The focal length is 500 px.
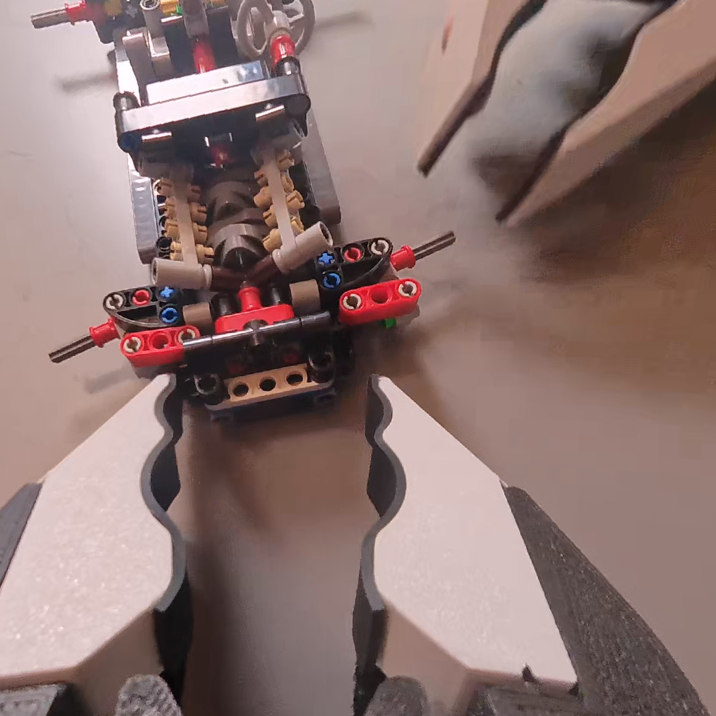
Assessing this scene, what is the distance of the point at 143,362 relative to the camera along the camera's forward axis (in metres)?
0.135

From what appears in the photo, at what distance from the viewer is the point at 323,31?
23.7 centimetres

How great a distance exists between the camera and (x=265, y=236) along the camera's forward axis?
0.490 ft

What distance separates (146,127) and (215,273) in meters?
0.045

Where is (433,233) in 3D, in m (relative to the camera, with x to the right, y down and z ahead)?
(0.024, -0.043, 0.193)

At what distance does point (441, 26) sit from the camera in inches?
9.48

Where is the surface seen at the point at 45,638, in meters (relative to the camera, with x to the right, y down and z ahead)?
(-0.041, 0.037, 0.055)

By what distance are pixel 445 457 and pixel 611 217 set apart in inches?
5.39

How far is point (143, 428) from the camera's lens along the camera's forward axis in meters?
0.099

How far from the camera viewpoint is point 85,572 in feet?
0.214

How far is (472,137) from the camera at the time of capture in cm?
21.4

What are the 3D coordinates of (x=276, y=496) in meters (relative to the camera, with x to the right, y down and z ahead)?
(-0.026, 0.043, 0.146)

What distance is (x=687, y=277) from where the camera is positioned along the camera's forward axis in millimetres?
190

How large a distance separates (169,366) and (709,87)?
0.748 feet

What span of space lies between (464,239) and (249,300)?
0.087 m

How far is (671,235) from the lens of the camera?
0.198m
